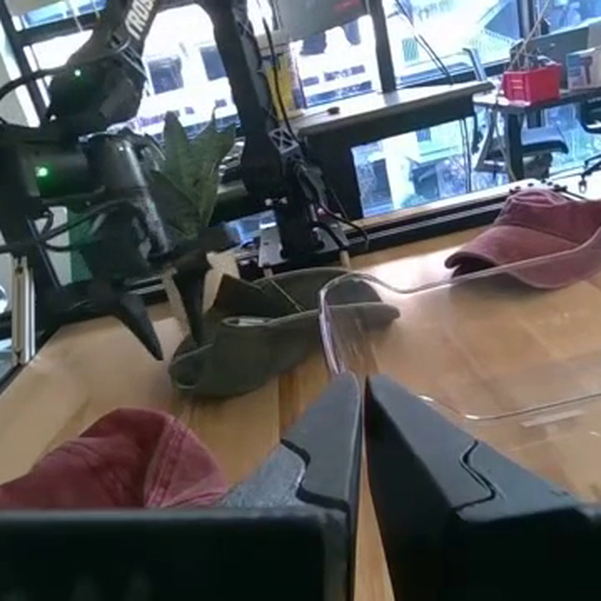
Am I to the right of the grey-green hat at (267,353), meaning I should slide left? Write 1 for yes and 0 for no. 1
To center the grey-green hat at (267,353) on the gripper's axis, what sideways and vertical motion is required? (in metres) left 0.056 metres; down 0.166 metres
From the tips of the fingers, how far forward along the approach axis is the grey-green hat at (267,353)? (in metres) 0.361 metres
